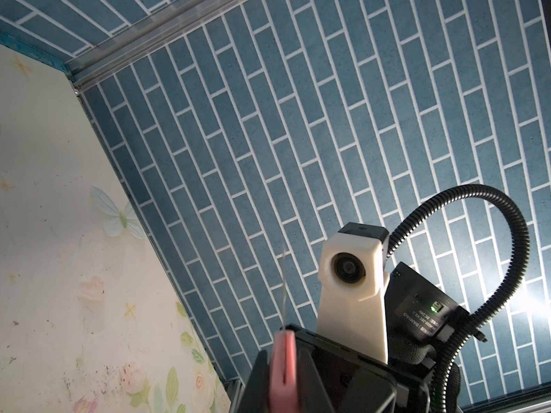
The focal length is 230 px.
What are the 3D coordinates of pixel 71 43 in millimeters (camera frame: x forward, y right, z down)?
(443, -359, -267)

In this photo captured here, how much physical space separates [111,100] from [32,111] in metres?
0.175

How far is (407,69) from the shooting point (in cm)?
45.8

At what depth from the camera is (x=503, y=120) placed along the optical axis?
45.2 cm

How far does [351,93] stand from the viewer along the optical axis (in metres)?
0.471

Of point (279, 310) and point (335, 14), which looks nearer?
point (335, 14)

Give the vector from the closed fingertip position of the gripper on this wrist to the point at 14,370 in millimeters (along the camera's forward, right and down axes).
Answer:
(127, -252, 88)

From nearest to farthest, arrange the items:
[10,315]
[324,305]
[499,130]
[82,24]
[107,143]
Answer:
[324,305] → [10,315] → [82,24] → [499,130] → [107,143]

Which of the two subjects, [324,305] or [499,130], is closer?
[324,305]

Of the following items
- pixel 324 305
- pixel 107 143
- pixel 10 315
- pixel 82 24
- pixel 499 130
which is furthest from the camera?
pixel 107 143

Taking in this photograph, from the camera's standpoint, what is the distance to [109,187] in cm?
43.2

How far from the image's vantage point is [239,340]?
0.560 m

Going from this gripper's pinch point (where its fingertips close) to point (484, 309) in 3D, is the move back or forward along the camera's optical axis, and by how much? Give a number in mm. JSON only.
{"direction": "forward", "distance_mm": 56}

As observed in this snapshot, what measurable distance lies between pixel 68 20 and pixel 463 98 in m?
0.697

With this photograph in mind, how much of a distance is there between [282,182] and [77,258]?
35.7cm

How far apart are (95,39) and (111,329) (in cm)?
47.6

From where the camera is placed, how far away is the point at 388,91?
0.465 m

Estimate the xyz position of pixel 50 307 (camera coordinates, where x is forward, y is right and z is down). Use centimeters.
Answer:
(26.7, -26.1, 10.9)

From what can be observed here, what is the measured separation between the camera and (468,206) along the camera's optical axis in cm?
47.7

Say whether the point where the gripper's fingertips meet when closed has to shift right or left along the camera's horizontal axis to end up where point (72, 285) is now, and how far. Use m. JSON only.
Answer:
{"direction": "left", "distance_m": 0.264}

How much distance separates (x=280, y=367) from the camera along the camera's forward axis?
7.2 cm

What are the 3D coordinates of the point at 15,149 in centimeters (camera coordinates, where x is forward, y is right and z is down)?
(30.9, -32.8, -6.7)

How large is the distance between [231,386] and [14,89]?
66.2 cm

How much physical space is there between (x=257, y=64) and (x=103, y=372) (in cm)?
53.1

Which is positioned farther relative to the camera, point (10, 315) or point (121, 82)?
point (121, 82)

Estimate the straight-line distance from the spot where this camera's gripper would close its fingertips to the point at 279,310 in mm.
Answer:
484

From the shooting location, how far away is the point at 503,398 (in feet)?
1.760
